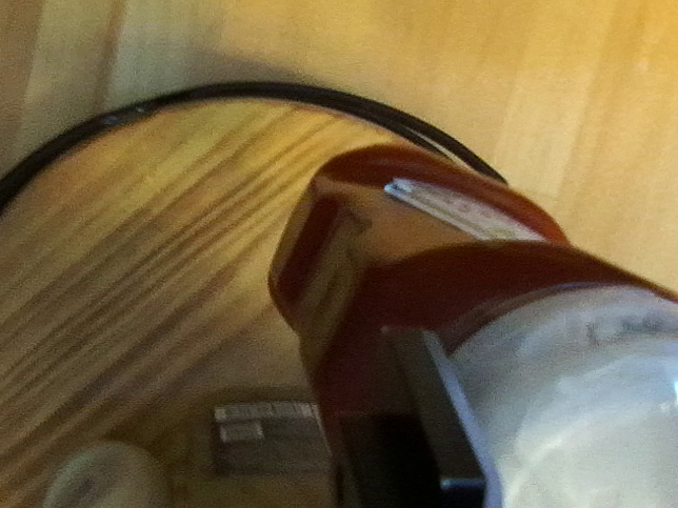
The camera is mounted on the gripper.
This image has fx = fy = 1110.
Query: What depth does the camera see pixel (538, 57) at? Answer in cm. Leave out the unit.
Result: 41.6
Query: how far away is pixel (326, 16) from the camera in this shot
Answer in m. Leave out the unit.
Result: 0.403
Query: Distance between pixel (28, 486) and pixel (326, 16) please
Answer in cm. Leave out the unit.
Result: 20.0
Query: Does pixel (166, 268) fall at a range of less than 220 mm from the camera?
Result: no
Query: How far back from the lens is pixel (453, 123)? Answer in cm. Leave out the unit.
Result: 41.5
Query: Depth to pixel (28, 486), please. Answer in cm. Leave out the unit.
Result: 38.5
